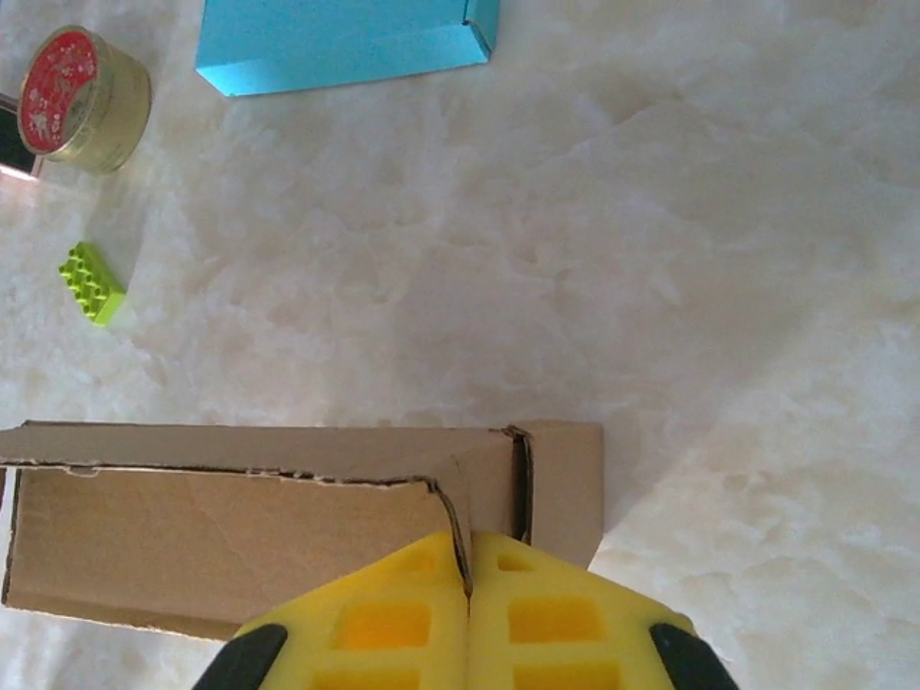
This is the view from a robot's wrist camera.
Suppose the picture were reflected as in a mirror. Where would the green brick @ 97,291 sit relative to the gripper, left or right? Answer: right
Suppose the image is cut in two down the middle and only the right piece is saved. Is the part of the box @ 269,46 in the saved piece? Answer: no
